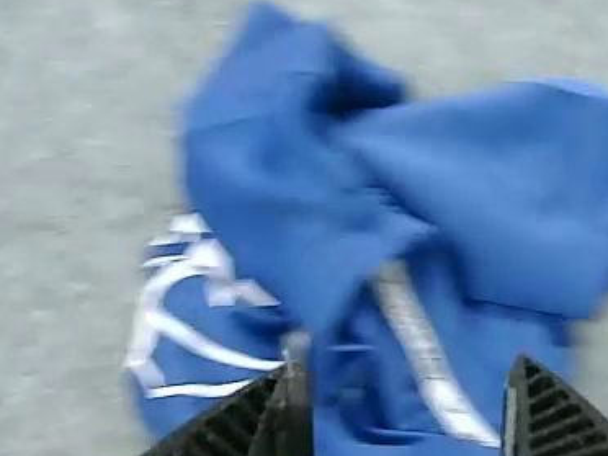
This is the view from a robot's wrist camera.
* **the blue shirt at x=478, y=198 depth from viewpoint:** 10.1 inches
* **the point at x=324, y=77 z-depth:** 10.3 inches
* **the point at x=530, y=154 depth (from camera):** 10.4 inches
